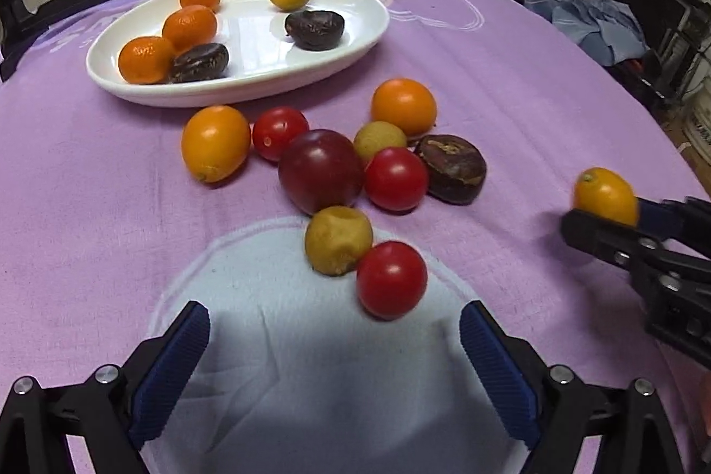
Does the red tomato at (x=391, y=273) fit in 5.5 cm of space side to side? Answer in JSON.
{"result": true}

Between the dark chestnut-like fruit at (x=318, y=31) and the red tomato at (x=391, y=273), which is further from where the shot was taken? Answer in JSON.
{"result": "dark chestnut-like fruit"}

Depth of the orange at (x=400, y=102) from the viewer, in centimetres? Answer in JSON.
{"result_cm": 17.3}

